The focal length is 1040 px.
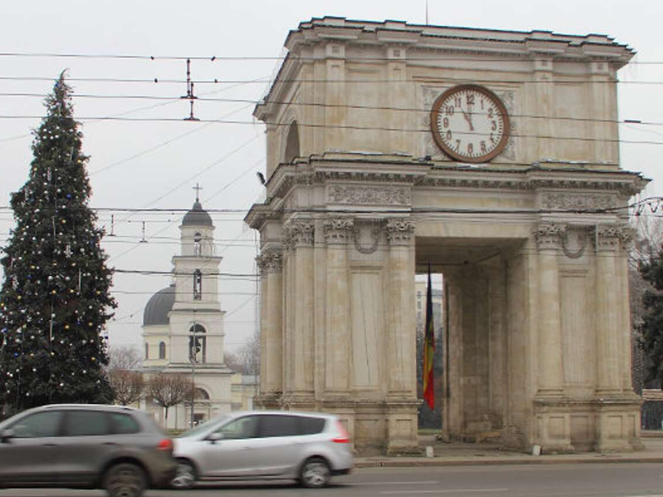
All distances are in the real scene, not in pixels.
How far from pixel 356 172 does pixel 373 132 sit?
162cm

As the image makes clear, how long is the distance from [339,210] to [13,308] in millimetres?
14459

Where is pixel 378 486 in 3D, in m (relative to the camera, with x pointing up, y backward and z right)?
(-4.85, -21.22, 0.96)

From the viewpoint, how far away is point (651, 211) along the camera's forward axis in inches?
1229

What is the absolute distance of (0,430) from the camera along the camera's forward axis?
1634 cm

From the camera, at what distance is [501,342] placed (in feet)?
127

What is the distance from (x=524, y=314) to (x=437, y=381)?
44.1 metres

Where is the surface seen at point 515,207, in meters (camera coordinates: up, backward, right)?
(1.33, -34.14, 6.02)

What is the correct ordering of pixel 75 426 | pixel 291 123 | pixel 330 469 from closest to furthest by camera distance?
pixel 75 426 → pixel 330 469 → pixel 291 123

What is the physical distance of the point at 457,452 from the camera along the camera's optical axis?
34.6m

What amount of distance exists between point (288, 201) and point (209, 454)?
15733mm

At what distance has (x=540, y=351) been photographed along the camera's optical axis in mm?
33964

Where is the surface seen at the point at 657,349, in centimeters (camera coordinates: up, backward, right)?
(-456, -4689, 1469)

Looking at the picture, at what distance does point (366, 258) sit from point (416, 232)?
1828 millimetres

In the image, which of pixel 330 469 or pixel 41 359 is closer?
pixel 330 469

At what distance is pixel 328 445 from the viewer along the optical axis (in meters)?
20.7

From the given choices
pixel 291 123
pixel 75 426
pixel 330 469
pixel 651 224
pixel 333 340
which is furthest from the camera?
pixel 651 224

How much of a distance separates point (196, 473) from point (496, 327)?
21231 millimetres

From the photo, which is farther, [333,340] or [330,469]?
[333,340]

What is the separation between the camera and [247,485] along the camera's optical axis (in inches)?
832

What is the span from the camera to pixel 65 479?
16.4m

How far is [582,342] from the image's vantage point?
34.6 m
